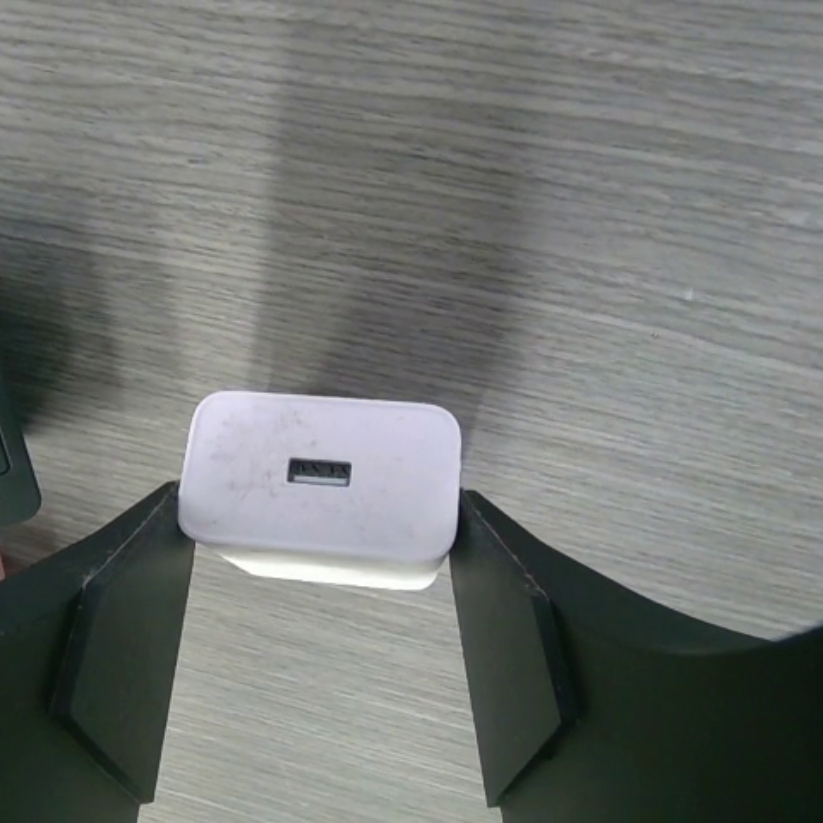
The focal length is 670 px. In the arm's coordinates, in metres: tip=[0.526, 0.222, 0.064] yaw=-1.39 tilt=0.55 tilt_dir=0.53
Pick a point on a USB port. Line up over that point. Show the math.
USB port: at (318, 472)
Where the gripper would land: (322, 491)
Gap right in the image ≈ 0.001 m
Gap up in the image ≈ 0.010 m
Image right, in the arm's axes = (cos(yaw), sin(yaw)) = (cos(-1.39), sin(-1.39)) = (0.180, -0.984)
Image up, in the arm's axes = (-sin(yaw), cos(yaw)) = (0.984, 0.180)
Move = gap right · image right + gap up · image up = 0.001 · (0.180, -0.984) + 0.010 · (0.984, 0.180) = (0.010, 0.001) m
Target = tip + move = (0.526, 0.222) + (0.010, 0.001) = (0.536, 0.223) m
Distance to move = √(0.010² + 0.001²) = 0.010 m
Lined up to begin with (within 0.02 m)? 0.010 < 0.02, so yes
